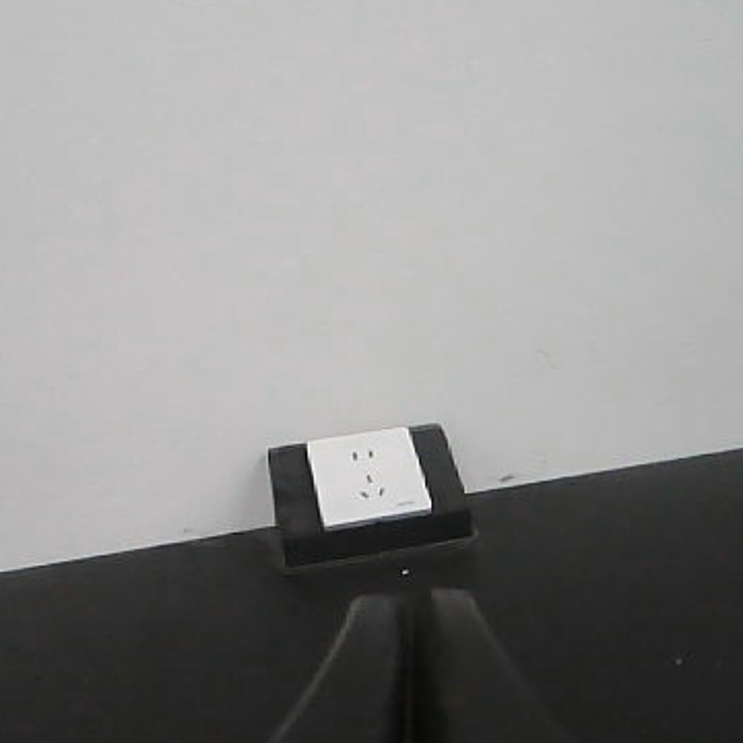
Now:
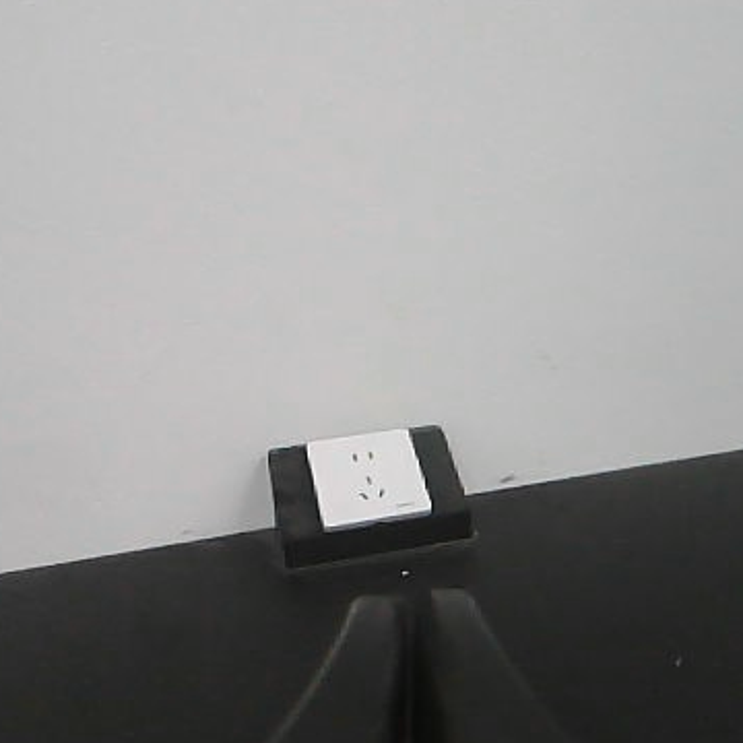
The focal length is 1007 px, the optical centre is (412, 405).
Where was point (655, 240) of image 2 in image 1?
[655, 239]
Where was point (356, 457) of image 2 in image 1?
[355, 455]
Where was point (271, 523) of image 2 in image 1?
[271, 522]
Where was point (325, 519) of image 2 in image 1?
[324, 517]
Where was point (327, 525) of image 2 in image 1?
[326, 524]
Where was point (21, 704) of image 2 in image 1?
[20, 703]
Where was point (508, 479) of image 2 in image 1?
[508, 478]
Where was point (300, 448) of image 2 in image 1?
[300, 447]
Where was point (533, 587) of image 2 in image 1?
[533, 585]
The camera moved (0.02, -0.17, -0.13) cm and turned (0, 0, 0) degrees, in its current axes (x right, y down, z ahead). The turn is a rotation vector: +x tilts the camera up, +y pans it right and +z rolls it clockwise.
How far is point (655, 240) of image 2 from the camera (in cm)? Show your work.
In image 1: (655, 239)
Lens distortion: small
Corrected for the turn = (655, 239) rotated by (0, 0, 0) degrees = (655, 239)
Parallax in y = 239 − 240 = -1 px, too small to triangulate
Depth ≈ 85.1 cm
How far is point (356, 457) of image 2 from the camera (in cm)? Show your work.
In image 1: (355, 455)
Lens distortion: small
Corrected for the turn = (355, 455) rotated by (0, 0, 0) degrees = (355, 455)
Parallax in y = 455 − 457 = -2 px, too small to triangulate
Depth ≈ 80.9 cm
